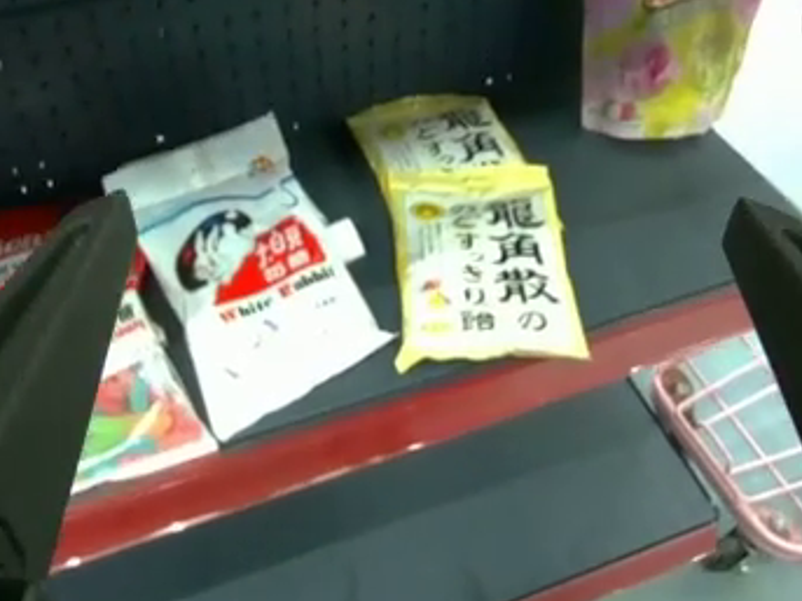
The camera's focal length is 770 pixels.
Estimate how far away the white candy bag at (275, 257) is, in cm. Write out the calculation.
Real span: about 14.2 cm
Opposite edges: (174, 303), (349, 224)
Span in pixels = sqrt((349 - 174)^2 + (303 - 224)^2) = 192 px
Distance = focal length * real span / span in pixels = 770 * 14.2 / 192 = 56.9 cm
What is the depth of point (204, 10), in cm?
59.0
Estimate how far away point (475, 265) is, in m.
0.565
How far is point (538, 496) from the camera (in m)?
0.892
